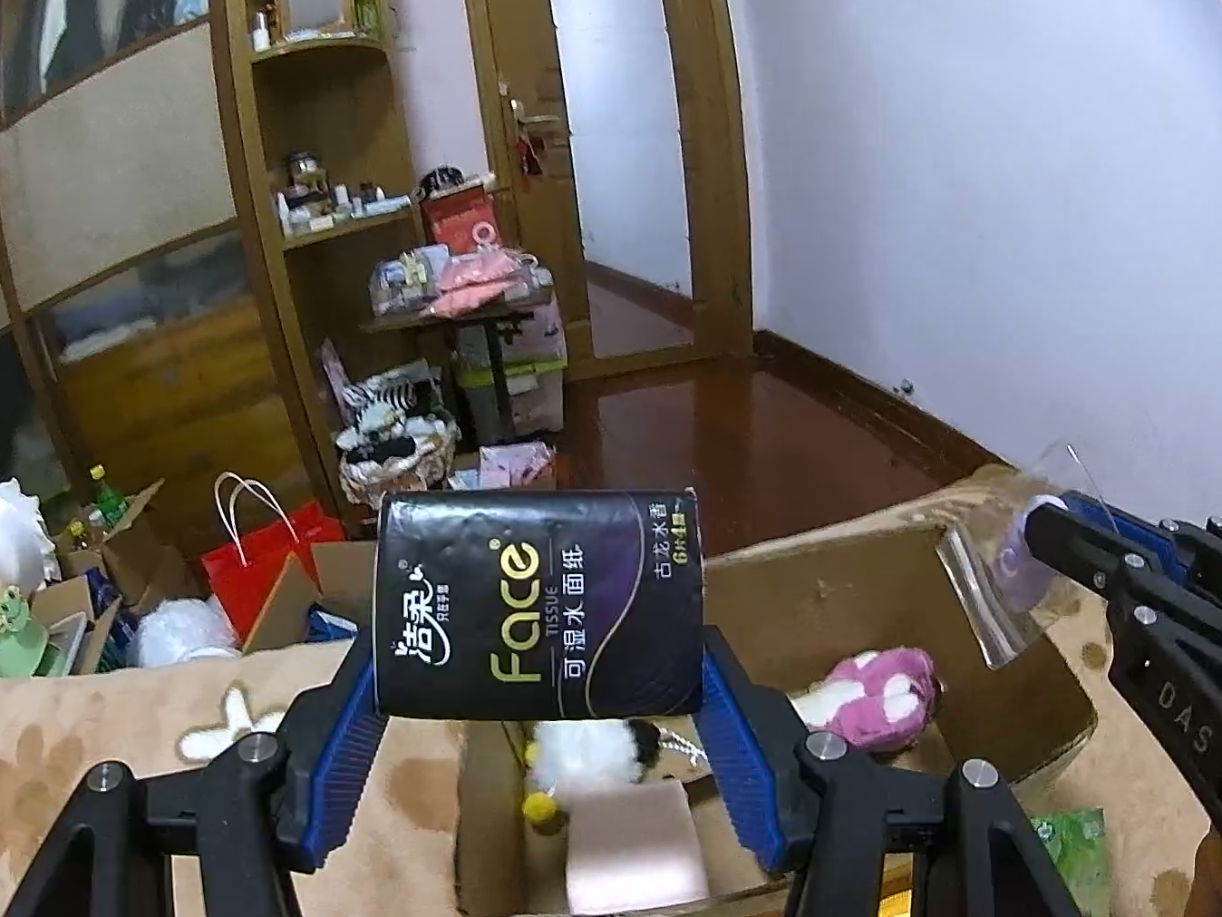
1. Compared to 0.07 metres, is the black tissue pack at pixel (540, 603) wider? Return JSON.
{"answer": false}
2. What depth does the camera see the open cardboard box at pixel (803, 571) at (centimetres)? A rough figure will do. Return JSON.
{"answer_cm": 24}
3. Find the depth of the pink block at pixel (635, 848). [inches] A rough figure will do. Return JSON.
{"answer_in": 7}
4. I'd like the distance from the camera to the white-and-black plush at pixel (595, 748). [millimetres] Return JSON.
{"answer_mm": 234}
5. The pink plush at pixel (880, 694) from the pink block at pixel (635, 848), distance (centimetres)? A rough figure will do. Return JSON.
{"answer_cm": 14}
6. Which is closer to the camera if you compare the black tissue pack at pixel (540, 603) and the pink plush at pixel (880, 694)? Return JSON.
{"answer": "black tissue pack"}
